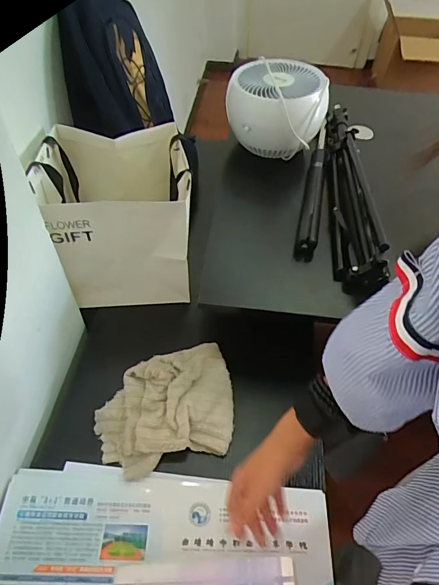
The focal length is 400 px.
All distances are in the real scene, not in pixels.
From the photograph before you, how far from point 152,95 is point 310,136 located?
38.1 centimetres

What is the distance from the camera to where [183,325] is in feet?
2.523

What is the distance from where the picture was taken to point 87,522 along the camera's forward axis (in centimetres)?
50.9

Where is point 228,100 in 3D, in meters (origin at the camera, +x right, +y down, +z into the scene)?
(0.018, -0.376, 0.790)

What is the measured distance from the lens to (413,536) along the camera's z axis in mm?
381

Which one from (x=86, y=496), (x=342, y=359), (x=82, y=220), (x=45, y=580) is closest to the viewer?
(x=342, y=359)

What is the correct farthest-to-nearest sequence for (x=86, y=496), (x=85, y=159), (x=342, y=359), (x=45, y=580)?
(x=85, y=159)
(x=86, y=496)
(x=45, y=580)
(x=342, y=359)

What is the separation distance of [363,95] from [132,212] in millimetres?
679

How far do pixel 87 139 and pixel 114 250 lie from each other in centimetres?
21.7

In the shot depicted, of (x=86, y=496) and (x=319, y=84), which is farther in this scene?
(x=319, y=84)

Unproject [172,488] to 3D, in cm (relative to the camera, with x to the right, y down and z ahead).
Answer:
(-6.3, 26.4, 54.1)

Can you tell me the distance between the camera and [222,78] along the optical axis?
2.604 m

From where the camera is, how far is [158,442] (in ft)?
1.817

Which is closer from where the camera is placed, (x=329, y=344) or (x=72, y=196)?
(x=329, y=344)

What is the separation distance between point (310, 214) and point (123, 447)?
0.466 m

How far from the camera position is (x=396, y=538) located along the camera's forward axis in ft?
1.315

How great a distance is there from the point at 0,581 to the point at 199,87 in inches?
102.68

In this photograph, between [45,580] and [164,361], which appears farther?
[164,361]

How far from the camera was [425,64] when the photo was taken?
89.06 inches

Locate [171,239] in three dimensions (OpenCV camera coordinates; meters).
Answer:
(-0.076, -0.084, 0.634)

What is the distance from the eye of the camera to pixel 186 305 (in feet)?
2.462

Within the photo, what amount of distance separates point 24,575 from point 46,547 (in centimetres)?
3.4

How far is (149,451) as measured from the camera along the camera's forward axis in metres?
0.549
